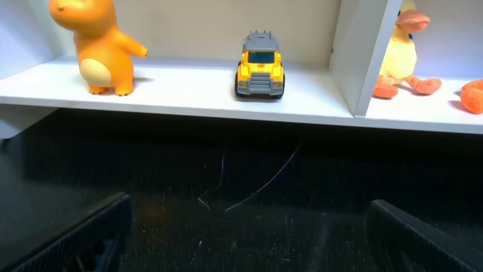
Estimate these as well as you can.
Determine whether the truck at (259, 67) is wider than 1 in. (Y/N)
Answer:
Y.
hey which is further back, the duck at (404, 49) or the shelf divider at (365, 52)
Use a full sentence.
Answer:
Of the duck at (404, 49) and the shelf divider at (365, 52), the one farther from the camera is the duck.
